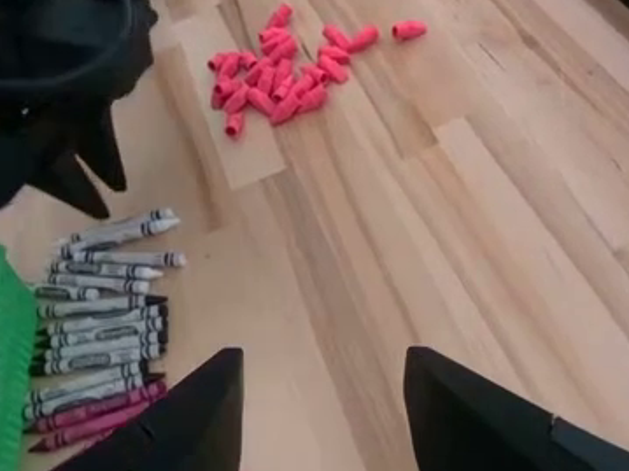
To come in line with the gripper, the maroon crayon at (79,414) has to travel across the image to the right.
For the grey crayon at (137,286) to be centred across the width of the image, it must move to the right.
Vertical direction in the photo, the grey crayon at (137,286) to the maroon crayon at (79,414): down.
